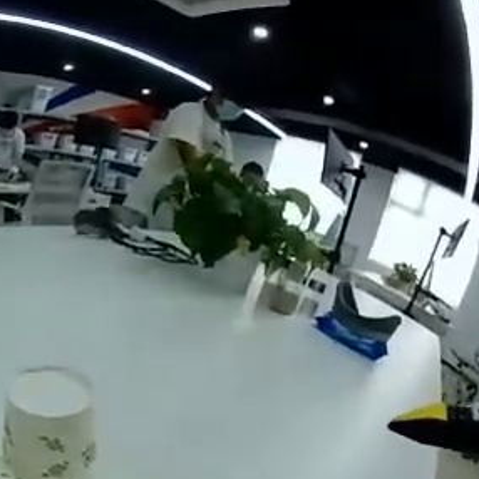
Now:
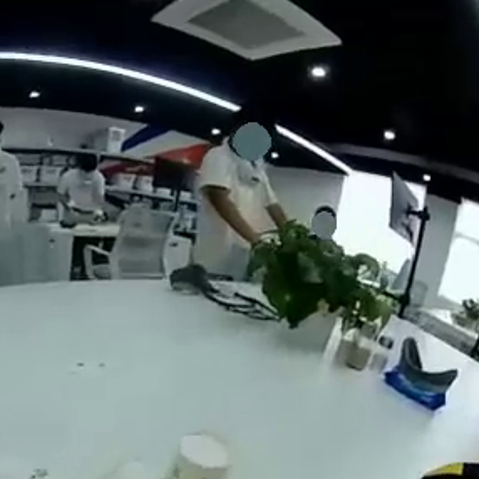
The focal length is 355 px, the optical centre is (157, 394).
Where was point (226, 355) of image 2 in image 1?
[126, 295]
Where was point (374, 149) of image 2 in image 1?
[312, 115]
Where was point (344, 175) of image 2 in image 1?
[277, 139]
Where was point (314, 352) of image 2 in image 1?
[232, 297]
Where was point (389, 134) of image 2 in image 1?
[329, 99]
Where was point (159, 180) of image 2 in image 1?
[83, 137]
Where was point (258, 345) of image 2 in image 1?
[168, 290]
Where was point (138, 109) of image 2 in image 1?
[67, 68]
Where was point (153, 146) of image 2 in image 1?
[79, 105]
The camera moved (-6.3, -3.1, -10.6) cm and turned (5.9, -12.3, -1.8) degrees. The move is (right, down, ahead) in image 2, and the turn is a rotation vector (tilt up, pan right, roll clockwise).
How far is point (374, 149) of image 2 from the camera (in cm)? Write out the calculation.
Same point in image 1: (312, 115)
Lens distortion: too large to triangulate
Depth ≈ 361.8 cm
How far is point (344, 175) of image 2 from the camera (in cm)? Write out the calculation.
Same point in image 1: (277, 139)
Lens distortion: too large to triangulate
Depth ≈ 468.3 cm
